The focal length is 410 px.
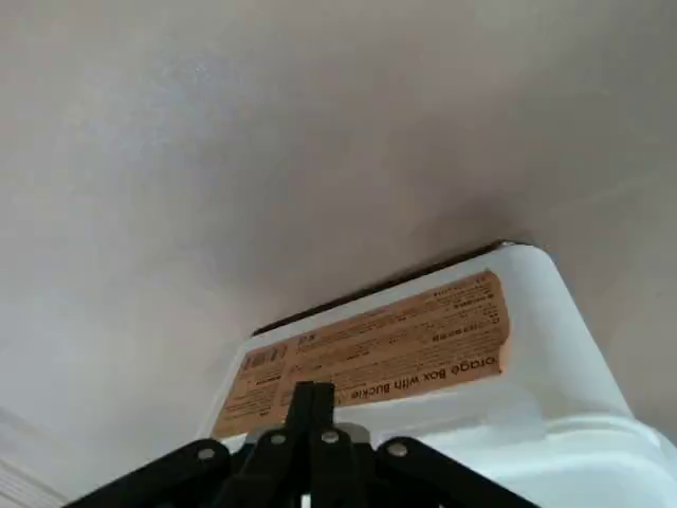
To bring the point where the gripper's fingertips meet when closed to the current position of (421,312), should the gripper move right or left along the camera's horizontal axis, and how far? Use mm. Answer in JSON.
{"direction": "right", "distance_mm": 47}

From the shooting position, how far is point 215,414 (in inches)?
8.62

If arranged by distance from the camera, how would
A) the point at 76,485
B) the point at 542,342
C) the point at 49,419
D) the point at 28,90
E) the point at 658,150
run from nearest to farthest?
the point at 542,342 < the point at 658,150 < the point at 28,90 < the point at 49,419 < the point at 76,485

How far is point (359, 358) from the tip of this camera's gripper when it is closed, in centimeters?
3.6

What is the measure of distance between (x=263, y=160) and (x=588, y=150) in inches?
5.75

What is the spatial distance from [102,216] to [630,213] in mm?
277

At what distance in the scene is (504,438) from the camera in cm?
12.2

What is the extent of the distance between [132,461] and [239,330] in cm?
27.7

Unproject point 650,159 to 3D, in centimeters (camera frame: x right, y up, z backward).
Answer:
(13.2, 4.1, -17.3)

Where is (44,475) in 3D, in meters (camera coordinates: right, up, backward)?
(-0.359, -0.267, -0.495)

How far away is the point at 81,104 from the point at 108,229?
7.4 centimetres

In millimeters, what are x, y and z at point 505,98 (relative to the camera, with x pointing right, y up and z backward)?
(68, 64, -167)

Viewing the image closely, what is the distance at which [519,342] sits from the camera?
149mm

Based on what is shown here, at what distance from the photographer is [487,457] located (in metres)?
0.12

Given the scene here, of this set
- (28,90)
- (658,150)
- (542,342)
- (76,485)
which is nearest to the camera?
(542,342)

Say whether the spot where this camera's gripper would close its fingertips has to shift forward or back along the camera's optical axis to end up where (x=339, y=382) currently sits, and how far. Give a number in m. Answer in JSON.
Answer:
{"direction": "forward", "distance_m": 0.023}

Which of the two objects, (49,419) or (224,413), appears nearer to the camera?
(224,413)

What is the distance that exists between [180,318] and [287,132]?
15.9 centimetres

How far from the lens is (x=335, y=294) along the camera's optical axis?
0.24 m

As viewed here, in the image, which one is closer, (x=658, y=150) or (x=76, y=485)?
(x=658, y=150)

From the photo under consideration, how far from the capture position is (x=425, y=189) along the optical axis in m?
0.20

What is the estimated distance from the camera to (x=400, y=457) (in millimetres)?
98

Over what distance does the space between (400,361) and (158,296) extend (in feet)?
0.58

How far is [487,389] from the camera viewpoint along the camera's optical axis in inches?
5.42

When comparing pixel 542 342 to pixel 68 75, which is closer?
pixel 542 342

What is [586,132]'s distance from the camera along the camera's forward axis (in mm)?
170

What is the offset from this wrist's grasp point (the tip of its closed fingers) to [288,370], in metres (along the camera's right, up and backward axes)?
(-0.018, -0.005, -0.055)
